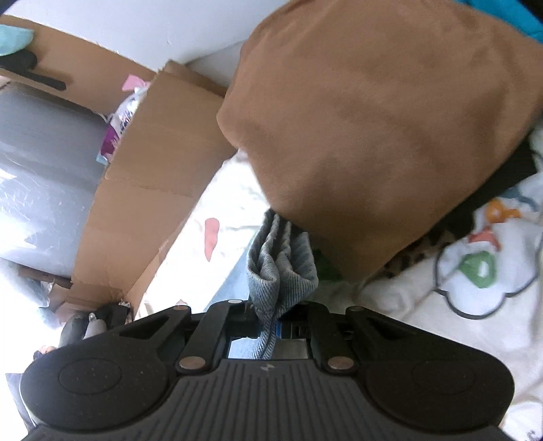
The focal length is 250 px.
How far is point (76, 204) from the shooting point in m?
0.471

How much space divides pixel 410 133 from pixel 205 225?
370 mm

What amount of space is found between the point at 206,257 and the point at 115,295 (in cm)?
36.7

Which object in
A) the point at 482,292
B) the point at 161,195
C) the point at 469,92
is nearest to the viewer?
the point at 469,92

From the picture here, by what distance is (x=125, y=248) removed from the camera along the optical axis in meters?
0.439

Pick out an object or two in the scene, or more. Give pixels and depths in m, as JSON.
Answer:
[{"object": "brown cushion", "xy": [373, 129], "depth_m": 0.161}]

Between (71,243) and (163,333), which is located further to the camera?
(71,243)

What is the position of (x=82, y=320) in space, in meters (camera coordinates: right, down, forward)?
(-0.636, 0.289, 0.625)

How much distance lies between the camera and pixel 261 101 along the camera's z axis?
0.720 feet

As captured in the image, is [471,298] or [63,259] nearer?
[471,298]

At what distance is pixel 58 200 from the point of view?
0.437m

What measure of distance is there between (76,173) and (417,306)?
28.65 inches

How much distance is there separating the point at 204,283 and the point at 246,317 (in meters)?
0.350

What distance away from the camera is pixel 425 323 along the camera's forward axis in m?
0.188

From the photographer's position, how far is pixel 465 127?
127 mm

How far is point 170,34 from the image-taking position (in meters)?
0.276

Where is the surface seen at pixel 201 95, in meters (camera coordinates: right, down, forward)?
(-0.096, -0.181, 0.287)

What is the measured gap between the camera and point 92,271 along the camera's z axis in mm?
472
